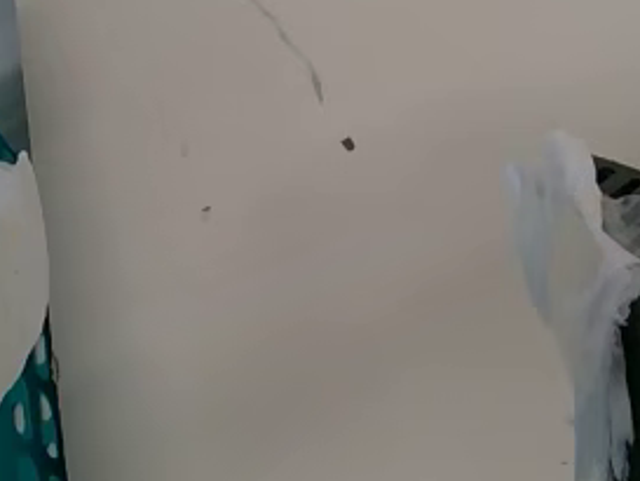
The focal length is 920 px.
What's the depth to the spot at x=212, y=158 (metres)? approximately 0.351m
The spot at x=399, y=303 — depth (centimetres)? approximately 28.7cm
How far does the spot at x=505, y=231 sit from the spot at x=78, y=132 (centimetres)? approximately 19.9cm
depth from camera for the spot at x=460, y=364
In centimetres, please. approximately 26.9cm
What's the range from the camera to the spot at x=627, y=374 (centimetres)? approximately 9.6cm
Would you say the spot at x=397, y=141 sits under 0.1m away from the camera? no
